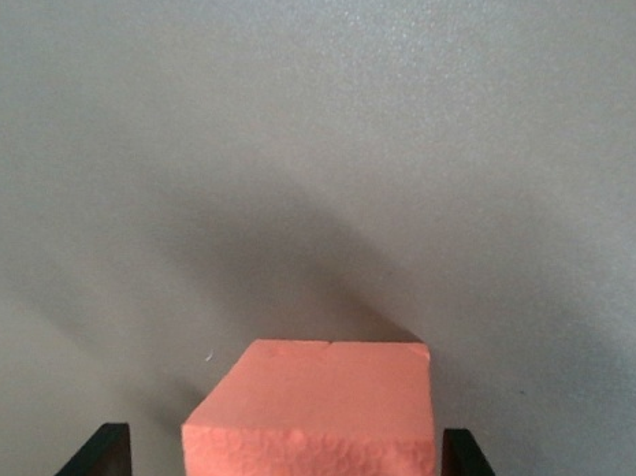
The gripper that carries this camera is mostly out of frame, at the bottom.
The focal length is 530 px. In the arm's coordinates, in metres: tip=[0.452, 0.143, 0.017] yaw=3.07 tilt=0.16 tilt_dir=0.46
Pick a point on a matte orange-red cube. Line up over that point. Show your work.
Matte orange-red cube: at (313, 461)
Where the gripper would land: (287, 455)
Gap right in the picture ≈ 0.015 m
Gap up in the picture ≈ 0.020 m
Picture right, in the arm's axes = (cos(yaw), sin(yaw)) = (cos(3.07), sin(3.07)) = (-0.997, 0.072)
Picture up, in the arm's axes = (-sin(yaw), cos(yaw)) = (-0.072, -0.997)
Move = gap right × picture right + gap up × picture up = 0.015 × (-0.997, 0.072) + 0.020 × (-0.072, -0.997) = (-0.016, -0.019) m
Goal = tip + move = (0.452, 0.143) + (-0.016, -0.019) = (0.436, 0.124) m
Distance to move = √((-0.016)² + (-0.019)²) = 0.025 m
Lined up before the move (within 0.02 m)? 0.025 ≥ 0.02, so no
